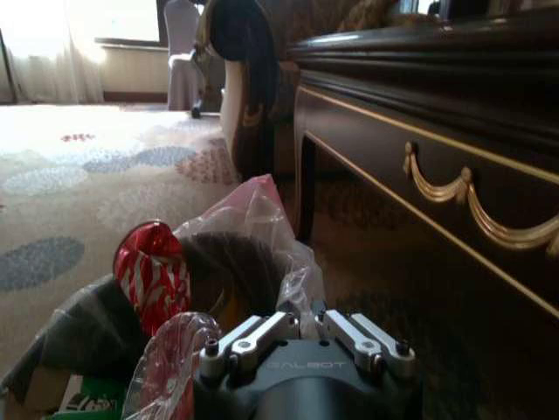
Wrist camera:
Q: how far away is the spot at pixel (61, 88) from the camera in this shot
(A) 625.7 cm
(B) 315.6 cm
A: B
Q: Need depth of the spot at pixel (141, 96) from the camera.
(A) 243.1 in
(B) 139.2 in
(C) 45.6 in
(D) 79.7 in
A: B
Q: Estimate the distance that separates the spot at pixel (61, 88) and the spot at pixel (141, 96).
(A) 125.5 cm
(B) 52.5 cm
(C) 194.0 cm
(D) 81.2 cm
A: D
